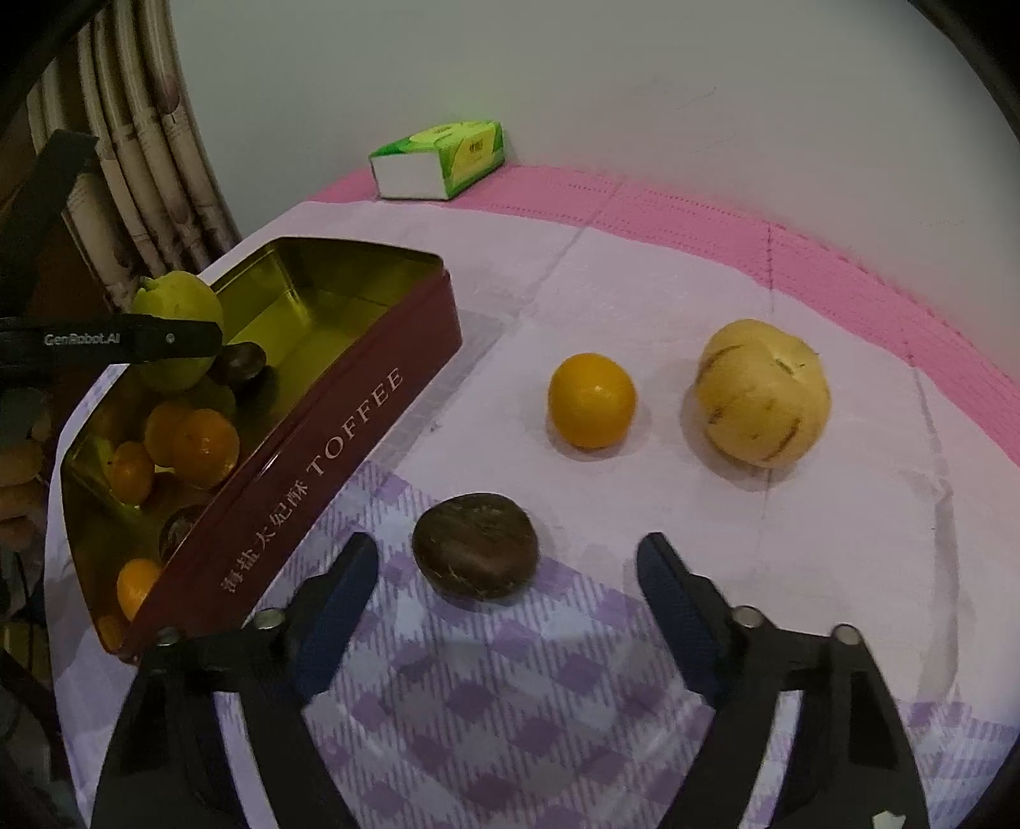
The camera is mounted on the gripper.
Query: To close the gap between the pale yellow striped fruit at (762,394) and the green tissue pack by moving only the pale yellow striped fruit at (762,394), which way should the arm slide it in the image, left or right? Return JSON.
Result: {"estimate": "left"}
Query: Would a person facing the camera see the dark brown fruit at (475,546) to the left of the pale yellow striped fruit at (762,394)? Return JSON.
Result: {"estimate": "no"}
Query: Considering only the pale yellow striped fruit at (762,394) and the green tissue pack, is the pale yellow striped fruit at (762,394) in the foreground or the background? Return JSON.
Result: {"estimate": "the foreground"}
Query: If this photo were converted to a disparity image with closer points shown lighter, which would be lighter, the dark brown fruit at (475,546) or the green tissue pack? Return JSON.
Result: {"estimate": "the dark brown fruit"}
